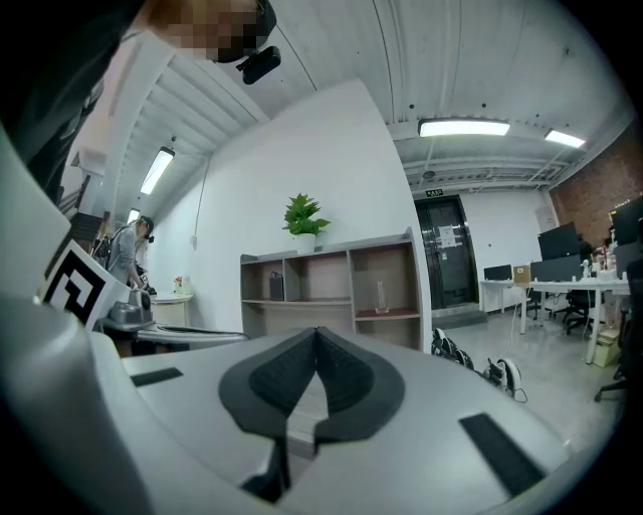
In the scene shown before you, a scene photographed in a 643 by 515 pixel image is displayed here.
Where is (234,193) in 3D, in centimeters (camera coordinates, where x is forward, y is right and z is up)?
(113.5, -73.0, 51.2)

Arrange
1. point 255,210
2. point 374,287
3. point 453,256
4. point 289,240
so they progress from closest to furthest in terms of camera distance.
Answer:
point 374,287 → point 289,240 → point 255,210 → point 453,256

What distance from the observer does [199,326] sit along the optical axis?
1.151 metres

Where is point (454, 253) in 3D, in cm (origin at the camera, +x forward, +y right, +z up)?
(253.3, 275.4, 0.2)

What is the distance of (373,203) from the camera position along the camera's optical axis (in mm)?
702

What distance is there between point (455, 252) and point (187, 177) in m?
5.121

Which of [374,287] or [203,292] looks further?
[203,292]

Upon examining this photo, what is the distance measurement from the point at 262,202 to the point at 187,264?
1.240 m

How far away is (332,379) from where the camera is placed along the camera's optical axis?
8.2cm

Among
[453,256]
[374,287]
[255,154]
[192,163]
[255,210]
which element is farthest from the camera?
[453,256]

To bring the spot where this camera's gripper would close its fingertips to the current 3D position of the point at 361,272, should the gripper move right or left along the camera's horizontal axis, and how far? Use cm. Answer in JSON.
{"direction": "right", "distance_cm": 19.4}

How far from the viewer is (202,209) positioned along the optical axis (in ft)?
4.459

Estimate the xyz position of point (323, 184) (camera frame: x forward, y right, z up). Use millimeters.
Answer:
(818, 12, 395)

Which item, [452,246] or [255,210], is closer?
[255,210]

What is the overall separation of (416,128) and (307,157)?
5.093ft

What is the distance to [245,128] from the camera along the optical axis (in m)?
1.328

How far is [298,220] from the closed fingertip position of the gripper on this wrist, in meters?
0.608

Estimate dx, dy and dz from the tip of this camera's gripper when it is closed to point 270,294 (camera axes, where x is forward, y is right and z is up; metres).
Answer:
(0.637, -0.250, -0.153)

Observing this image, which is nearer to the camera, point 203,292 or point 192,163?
point 203,292

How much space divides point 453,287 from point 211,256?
3922 mm

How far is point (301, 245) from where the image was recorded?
27.80 inches

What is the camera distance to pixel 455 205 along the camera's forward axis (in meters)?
2.589

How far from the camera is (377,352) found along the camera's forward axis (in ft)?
0.220

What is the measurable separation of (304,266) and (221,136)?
1.967m

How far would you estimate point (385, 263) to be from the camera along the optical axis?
0.655 m

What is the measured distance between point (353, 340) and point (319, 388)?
0.598m

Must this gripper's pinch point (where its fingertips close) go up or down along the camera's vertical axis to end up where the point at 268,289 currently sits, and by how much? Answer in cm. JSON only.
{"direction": "down", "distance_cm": 15.3}
